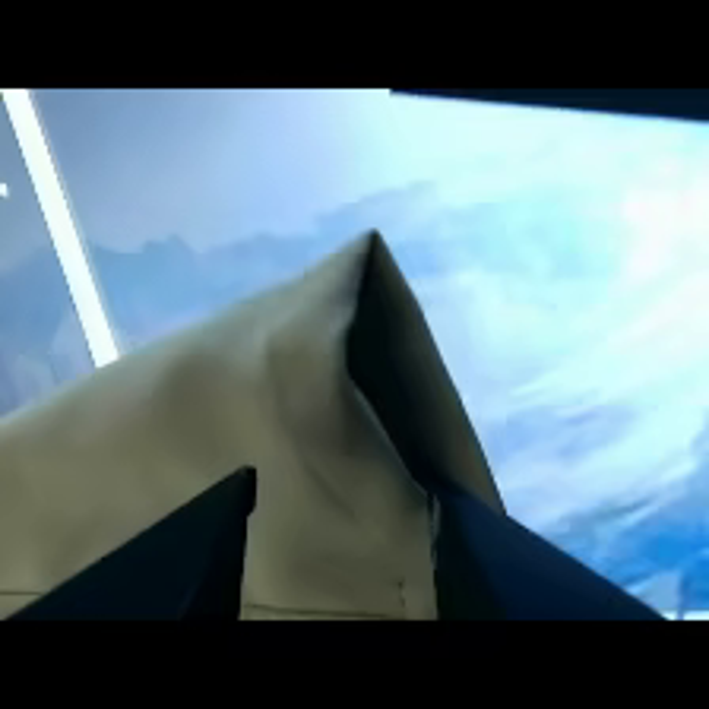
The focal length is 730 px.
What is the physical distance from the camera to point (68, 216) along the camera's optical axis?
11.28 inches

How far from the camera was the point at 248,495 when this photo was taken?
154mm

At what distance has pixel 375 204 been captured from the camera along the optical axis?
21.6cm

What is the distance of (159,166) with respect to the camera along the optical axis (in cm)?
25.9

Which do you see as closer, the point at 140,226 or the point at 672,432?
the point at 672,432

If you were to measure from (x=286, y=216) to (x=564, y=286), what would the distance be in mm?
90

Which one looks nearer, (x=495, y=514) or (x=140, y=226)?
(x=495, y=514)

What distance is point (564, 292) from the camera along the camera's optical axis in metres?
0.19

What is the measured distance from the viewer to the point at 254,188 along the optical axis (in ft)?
0.78

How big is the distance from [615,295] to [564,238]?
0.02m

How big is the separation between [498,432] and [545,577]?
95mm

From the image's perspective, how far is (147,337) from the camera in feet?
0.91

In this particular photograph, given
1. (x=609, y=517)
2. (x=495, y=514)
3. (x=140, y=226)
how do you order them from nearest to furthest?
(x=495, y=514)
(x=609, y=517)
(x=140, y=226)

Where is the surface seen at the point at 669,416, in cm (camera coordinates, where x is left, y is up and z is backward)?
(-9.2, -0.6, -18.5)

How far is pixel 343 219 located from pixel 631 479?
11.0cm

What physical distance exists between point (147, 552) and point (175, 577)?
10 millimetres

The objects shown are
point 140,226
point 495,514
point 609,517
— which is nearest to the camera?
point 495,514

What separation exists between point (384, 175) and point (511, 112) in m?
0.04

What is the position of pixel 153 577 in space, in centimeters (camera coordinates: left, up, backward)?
(2.4, -2.8, -11.1)

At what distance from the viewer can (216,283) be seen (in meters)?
0.25

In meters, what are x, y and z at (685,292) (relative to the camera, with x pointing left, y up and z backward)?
(-0.092, 0.025, -0.179)

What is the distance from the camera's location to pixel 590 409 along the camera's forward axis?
193mm

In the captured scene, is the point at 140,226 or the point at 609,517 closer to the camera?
the point at 609,517
